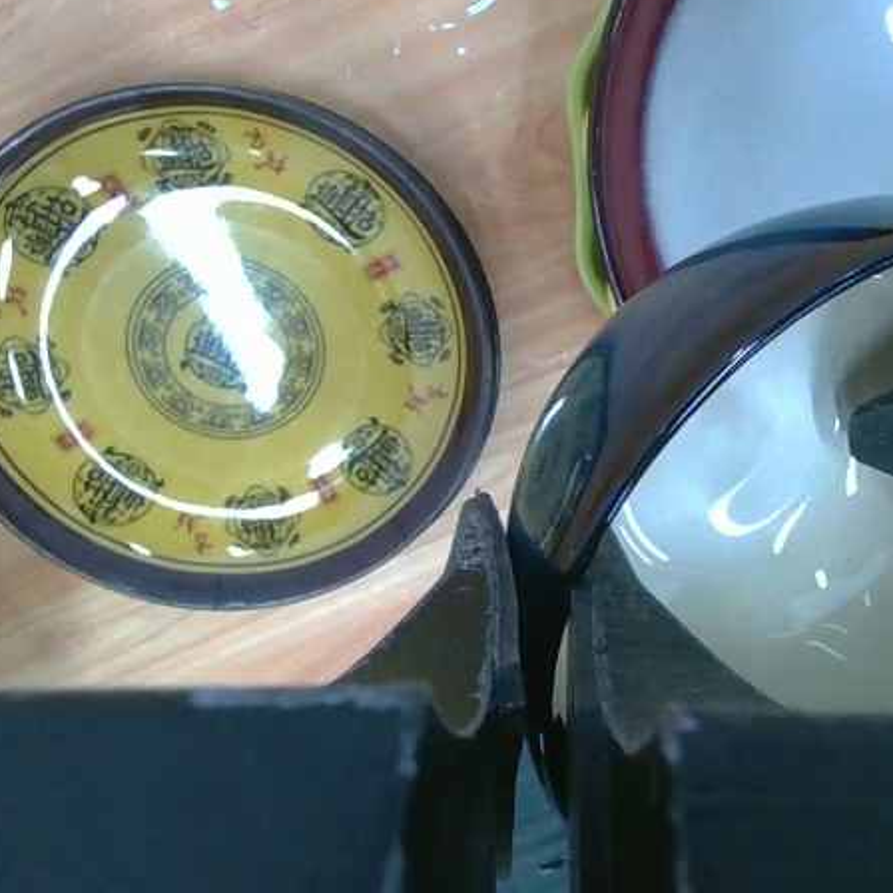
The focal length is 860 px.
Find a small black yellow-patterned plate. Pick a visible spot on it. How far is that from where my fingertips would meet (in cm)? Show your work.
Where the fingertips would meet: at (551, 524), depth ≈ 14.9 cm
Small black yellow-patterned plate: at (206, 323), depth ≈ 24.6 cm
Forward = object depth - fingertip depth = 24.6 - 14.9 = 9.7 cm
Right of the fingertips ≈ -10.0 cm
Down from the fingertips ≈ -4.6 cm
Straight-line distance = √(forward² + right² + down²) = √(9.7² + (-10.0)² + (-4.6)²) = 14.7 cm
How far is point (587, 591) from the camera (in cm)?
10.2
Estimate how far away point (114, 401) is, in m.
0.248
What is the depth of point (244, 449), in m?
0.261
